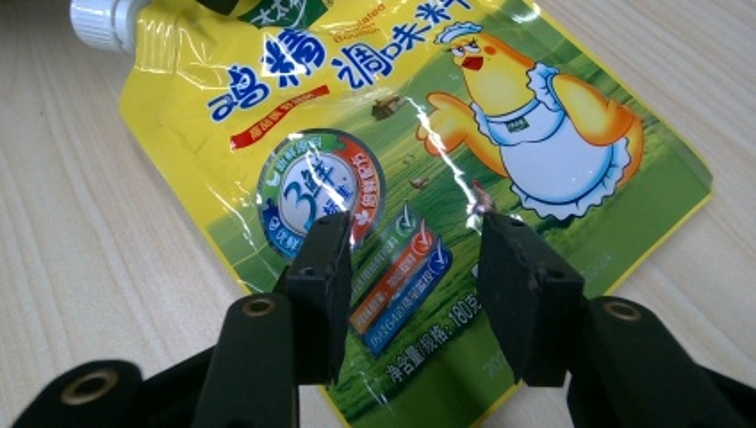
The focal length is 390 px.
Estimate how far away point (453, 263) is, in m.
0.11
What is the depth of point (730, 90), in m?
0.15
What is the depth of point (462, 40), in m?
0.14
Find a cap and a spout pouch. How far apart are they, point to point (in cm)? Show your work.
Cap: at (111, 22), depth: about 14.4 cm
Spout pouch: at (421, 113), depth: about 12.6 cm
Difference across the image: about 12.1 cm
Depth difference = 14.4 - 12.6 = 1.8 cm
Distance = sqrt(difference across the image^2 + depth difference^2) = sqrt(12.1^2 + 1.8^2) = 12.2 cm
